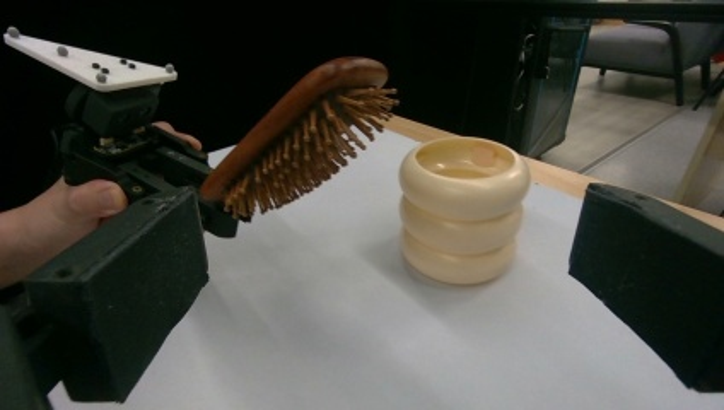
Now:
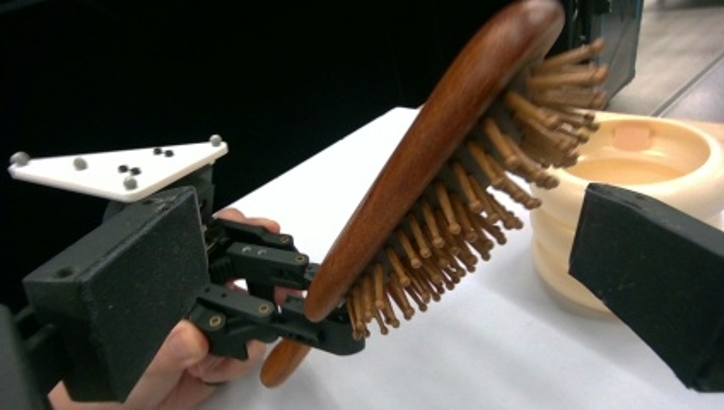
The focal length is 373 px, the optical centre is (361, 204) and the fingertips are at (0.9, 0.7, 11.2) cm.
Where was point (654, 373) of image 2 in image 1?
[461, 327]
